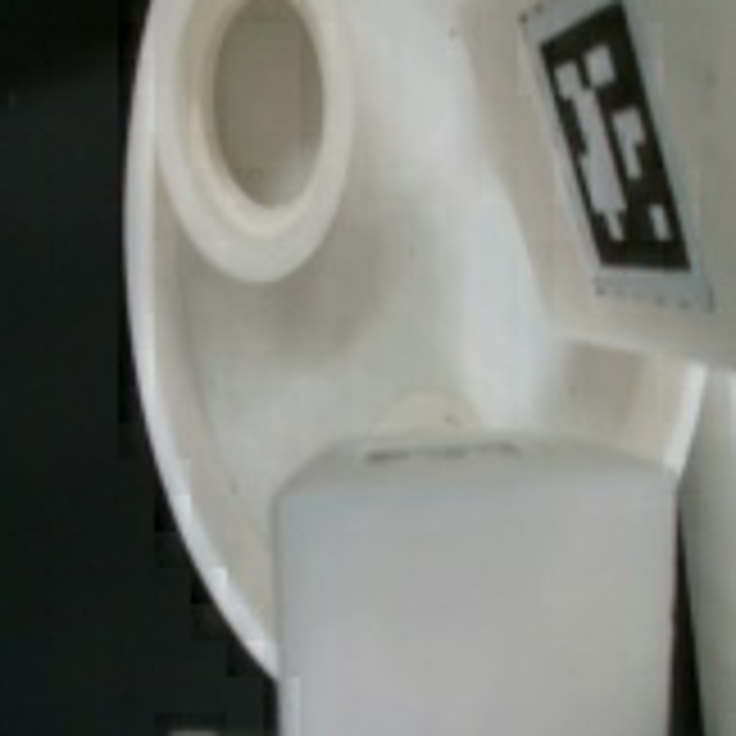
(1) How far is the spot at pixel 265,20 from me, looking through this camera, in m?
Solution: 0.143
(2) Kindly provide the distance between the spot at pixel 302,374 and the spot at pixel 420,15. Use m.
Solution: 0.046
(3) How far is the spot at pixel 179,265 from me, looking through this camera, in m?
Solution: 0.137
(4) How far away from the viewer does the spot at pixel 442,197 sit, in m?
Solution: 0.143
